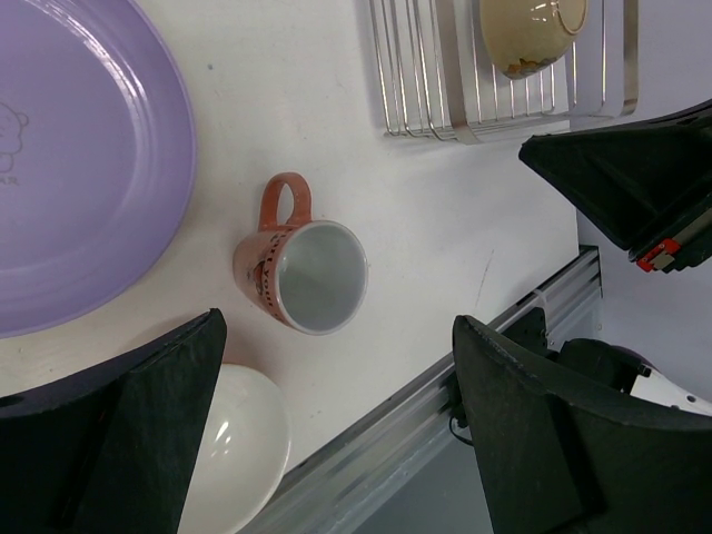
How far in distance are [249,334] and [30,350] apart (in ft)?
0.446

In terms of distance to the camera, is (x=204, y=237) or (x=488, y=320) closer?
(x=204, y=237)

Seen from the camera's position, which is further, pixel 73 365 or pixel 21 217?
pixel 73 365

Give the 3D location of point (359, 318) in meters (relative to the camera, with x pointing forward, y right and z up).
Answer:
(0.400, 0.005, -0.045)

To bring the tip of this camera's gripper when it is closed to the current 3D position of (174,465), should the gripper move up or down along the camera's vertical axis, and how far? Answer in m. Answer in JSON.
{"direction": "down", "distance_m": 0.032}

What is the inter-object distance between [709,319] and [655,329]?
7.4cm

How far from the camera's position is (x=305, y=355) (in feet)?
1.203

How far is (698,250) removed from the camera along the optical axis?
0.665 feet

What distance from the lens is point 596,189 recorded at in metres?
0.237

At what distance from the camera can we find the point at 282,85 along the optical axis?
326mm

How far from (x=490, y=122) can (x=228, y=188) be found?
0.319 m

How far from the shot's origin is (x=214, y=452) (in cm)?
32.1

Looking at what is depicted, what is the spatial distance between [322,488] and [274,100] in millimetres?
332

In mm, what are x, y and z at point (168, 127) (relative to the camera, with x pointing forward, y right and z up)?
(254, -109, 84)

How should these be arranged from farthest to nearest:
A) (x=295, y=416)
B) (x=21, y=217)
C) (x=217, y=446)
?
(x=295, y=416)
(x=217, y=446)
(x=21, y=217)

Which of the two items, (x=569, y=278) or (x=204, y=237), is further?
(x=569, y=278)

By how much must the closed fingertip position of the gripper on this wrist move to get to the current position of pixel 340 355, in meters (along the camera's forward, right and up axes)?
(0.241, -0.006, -0.059)

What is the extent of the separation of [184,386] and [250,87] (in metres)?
0.256

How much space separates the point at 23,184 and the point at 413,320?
33.5 centimetres

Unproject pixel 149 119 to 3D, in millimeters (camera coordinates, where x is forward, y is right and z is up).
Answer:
(255, -121, 89)

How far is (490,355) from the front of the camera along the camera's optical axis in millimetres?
107

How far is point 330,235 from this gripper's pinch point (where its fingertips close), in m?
0.134

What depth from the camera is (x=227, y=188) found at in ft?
1.013

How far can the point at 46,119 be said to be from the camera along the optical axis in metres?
0.230

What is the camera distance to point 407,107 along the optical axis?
40.8cm

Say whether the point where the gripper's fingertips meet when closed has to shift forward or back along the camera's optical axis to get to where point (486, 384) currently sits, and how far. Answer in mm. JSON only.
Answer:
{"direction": "back", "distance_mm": 38}

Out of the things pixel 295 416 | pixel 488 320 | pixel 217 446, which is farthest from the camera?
pixel 488 320
